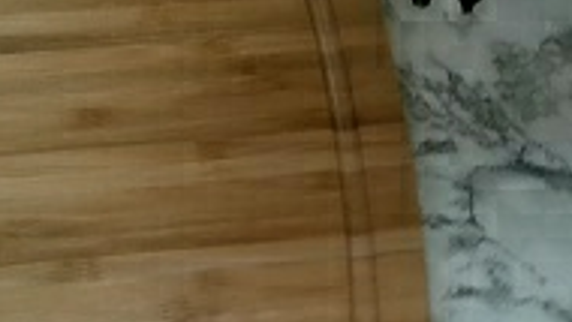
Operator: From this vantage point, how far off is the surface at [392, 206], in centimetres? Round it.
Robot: 31 centimetres
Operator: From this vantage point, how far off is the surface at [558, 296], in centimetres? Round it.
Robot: 32 centimetres
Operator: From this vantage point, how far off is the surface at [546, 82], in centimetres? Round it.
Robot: 34 centimetres
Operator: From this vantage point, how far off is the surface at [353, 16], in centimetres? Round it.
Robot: 33 centimetres
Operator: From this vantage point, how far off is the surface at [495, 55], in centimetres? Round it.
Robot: 35 centimetres
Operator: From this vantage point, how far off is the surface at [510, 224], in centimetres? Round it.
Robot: 33 centimetres
